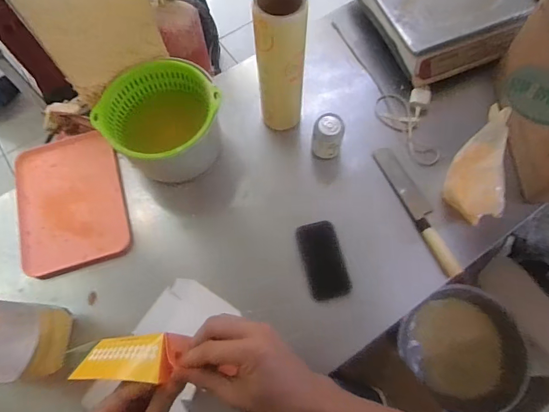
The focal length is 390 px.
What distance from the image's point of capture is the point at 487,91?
94.5cm

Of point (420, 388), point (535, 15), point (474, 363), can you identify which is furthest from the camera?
point (474, 363)

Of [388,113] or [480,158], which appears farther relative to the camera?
[388,113]

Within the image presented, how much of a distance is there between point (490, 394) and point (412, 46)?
1162mm

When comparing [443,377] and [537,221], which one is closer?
[537,221]

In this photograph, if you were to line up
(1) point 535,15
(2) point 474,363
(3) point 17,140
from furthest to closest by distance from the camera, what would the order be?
(3) point 17,140 > (2) point 474,363 > (1) point 535,15

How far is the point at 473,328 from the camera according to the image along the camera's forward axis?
1.293 metres

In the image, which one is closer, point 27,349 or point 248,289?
point 27,349

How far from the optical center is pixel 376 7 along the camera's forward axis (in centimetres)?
96.6

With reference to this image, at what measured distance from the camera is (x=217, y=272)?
2.833 ft

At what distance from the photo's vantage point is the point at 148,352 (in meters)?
0.375

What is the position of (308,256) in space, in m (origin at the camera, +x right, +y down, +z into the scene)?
(0.068, 0.103, 0.789)

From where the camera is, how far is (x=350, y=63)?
96.2 cm

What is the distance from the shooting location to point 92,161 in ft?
2.880

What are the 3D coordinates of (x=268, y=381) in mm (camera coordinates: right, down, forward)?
(-5, 151, 334)

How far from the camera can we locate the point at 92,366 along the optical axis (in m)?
0.389

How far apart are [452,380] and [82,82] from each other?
1.437 m

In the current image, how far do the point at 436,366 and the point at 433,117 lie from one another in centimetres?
91.6

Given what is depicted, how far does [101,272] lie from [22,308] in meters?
0.202

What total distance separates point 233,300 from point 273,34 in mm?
546

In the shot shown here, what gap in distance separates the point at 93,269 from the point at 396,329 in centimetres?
90.3

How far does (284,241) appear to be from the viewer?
85.6 cm

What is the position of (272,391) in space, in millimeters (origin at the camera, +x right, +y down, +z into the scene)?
(-2, 160, 334)
